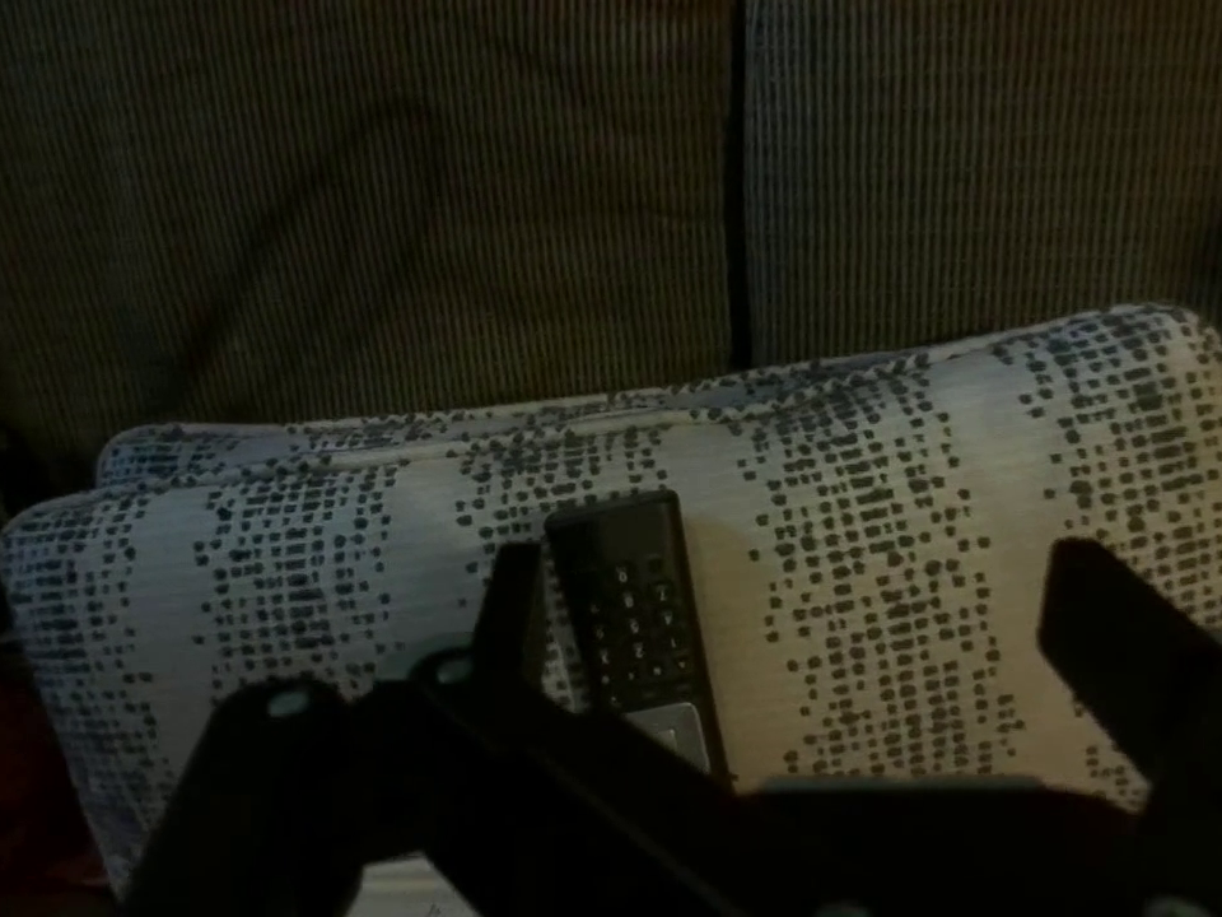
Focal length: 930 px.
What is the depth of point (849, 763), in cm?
36.5
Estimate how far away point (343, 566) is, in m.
0.39
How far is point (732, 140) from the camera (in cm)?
49.3
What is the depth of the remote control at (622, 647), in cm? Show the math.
Real span ≈ 4.6 cm
Edges: (580, 655), (700, 633)
Apparent span = √((700 − 580)² + (655 − 633)²) = 122 px
Distance = focal length × real span / apparent span = 930 × 4.6 / 122 = 35.1 cm
